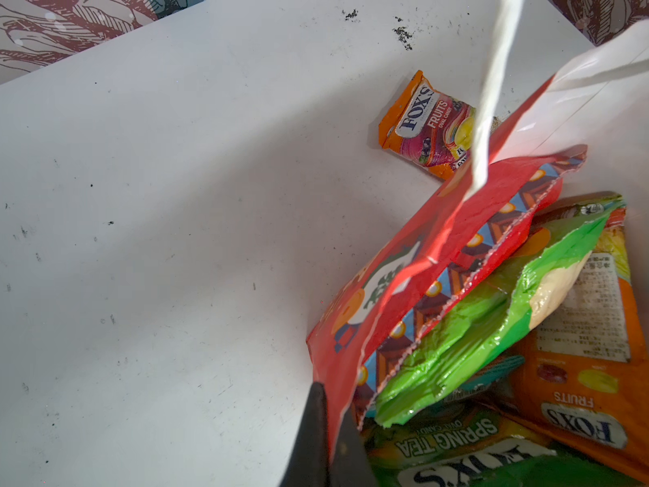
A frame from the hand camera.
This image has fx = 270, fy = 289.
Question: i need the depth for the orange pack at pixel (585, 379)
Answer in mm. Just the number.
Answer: 165

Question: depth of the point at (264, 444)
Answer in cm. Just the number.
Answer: 29.0

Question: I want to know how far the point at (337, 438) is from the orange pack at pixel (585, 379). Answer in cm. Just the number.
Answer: 18.3

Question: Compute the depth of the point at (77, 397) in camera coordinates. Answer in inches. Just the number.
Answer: 11.4

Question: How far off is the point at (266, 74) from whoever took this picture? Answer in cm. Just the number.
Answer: 40.5

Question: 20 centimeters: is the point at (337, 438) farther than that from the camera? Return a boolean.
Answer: false

